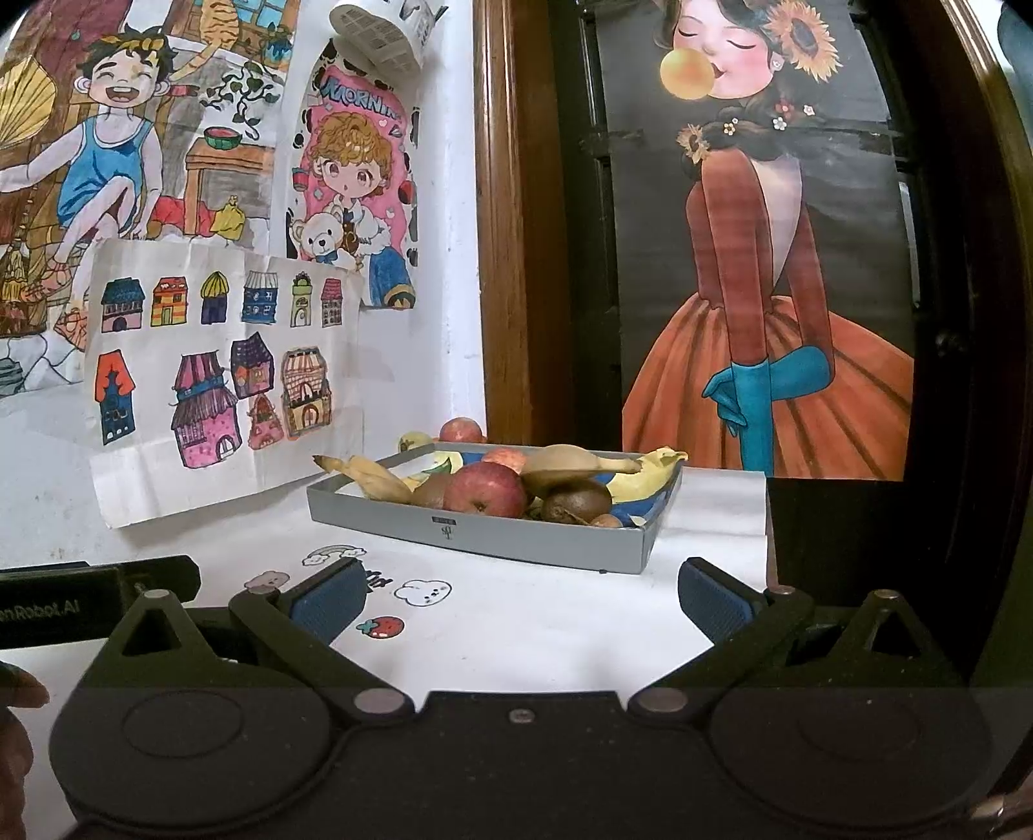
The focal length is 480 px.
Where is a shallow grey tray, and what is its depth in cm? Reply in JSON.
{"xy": [597, 549], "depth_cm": 34.6}
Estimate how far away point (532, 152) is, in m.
0.735
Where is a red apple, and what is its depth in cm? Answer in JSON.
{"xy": [482, 488], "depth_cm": 39.0}
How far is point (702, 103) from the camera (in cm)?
72.5
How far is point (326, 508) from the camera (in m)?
0.463
